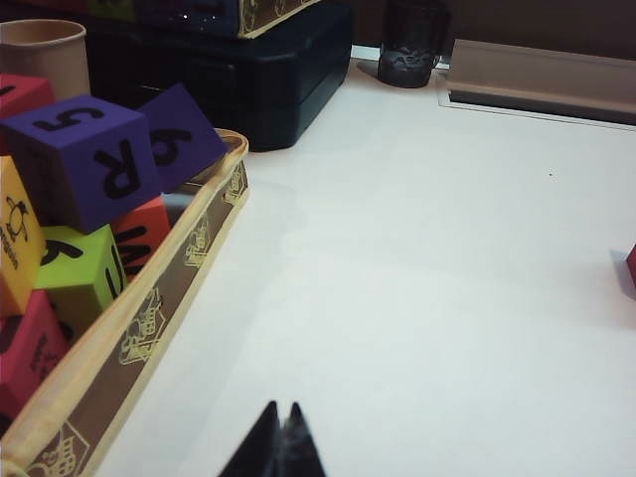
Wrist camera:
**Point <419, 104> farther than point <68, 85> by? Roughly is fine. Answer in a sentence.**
The distance from the camera to point <419, 104> exceeds that to point <68, 85> by 18 centimeters.

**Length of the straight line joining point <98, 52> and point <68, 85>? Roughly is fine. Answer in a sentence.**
The real-world distance between point <98, 52> and point <68, 85> is approximately 5 centimeters.

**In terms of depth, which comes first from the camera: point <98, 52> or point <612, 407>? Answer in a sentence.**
From the camera's viewpoint, the closer of point <98, 52> and point <612, 407> is point <612, 407>.

